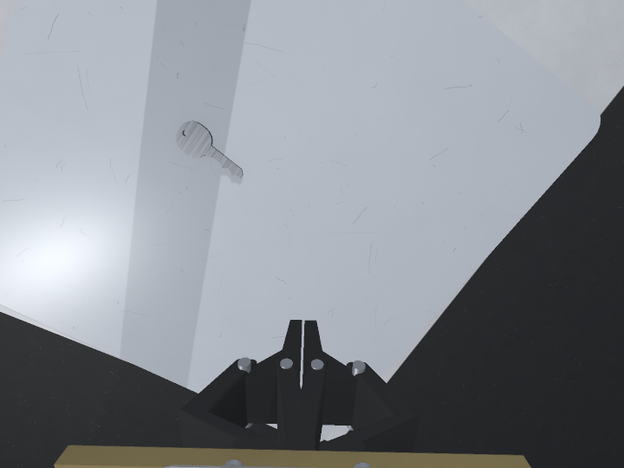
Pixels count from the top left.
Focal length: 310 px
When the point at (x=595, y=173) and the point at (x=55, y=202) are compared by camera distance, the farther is the point at (x=595, y=173).
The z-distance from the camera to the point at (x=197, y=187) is 23 cm.
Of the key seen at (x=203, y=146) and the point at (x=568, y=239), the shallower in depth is the key seen at (x=203, y=146).
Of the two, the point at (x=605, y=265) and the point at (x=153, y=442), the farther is the point at (x=153, y=442).
